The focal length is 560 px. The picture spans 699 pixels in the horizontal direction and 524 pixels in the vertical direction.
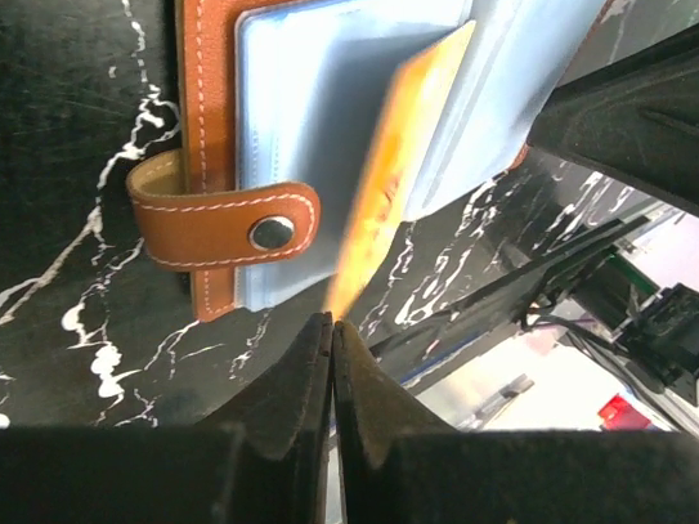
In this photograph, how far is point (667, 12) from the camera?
24.2 centimetres

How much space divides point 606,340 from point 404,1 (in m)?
0.506

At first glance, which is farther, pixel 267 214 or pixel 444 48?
pixel 444 48

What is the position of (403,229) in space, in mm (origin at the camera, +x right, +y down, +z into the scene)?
(22, -13, 229)

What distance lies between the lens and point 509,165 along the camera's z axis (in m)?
0.230

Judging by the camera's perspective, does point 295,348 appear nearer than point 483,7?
Yes

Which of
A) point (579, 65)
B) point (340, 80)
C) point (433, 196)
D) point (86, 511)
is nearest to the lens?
point (86, 511)

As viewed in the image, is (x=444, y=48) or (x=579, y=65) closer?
(x=444, y=48)

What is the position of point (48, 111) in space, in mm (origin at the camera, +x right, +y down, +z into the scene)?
(-54, -27, 97)

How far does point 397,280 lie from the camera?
0.264m

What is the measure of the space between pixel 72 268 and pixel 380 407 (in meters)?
0.084

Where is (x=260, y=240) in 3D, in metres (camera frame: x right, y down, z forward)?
(-0.019, -0.005, 0.118)

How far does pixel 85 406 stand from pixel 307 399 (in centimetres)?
11.6

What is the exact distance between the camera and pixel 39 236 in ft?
0.379

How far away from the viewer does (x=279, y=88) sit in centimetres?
11.7

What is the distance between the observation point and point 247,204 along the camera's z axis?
11.2cm

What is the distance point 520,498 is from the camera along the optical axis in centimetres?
3.1

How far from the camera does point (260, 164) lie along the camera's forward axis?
0.130m

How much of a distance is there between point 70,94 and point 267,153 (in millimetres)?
44

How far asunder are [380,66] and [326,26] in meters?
0.023

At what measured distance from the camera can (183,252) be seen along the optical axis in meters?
0.115

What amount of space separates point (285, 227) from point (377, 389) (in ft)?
0.138

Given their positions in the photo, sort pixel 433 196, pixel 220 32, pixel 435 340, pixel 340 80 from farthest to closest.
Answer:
pixel 435 340 → pixel 433 196 → pixel 340 80 → pixel 220 32
